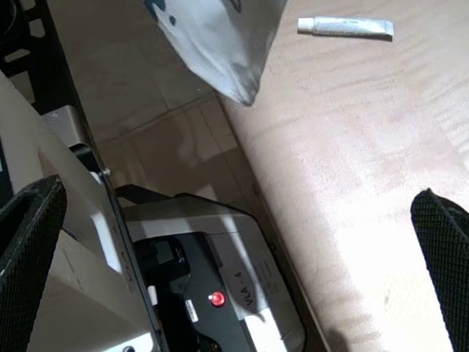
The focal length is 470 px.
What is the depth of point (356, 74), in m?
0.369
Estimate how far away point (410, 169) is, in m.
0.338
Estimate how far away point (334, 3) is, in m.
0.393
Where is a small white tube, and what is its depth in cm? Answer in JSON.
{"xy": [332, 27], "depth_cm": 37.6}
